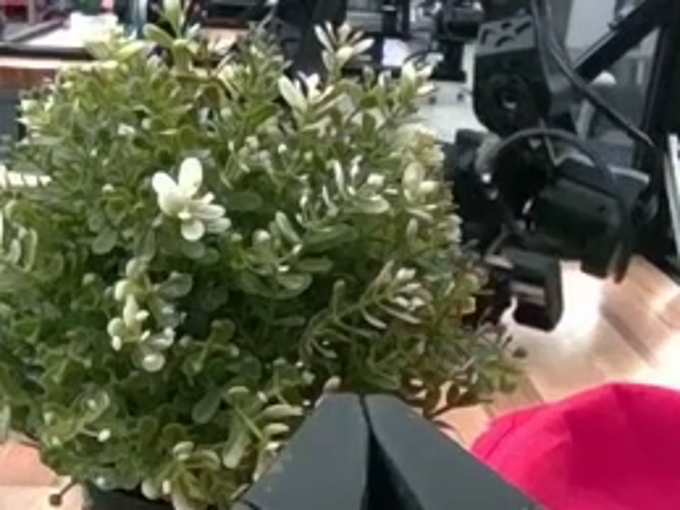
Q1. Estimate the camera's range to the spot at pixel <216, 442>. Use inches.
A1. Approximately 8.4 inches.

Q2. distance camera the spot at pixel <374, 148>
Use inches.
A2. Approximately 9.2 inches.

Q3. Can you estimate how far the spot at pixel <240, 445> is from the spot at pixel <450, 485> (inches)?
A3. Approximately 5.4 inches.

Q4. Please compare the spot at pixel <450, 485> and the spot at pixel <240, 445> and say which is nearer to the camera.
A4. The spot at pixel <450, 485>.

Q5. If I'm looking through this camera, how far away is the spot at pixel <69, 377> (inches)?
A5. Approximately 8.7 inches.

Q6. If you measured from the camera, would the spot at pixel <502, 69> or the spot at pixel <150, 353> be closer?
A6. The spot at pixel <150, 353>.

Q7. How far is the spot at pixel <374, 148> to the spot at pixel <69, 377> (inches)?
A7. Approximately 4.0 inches.

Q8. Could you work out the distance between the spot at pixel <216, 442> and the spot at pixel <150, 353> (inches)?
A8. Approximately 1.1 inches.

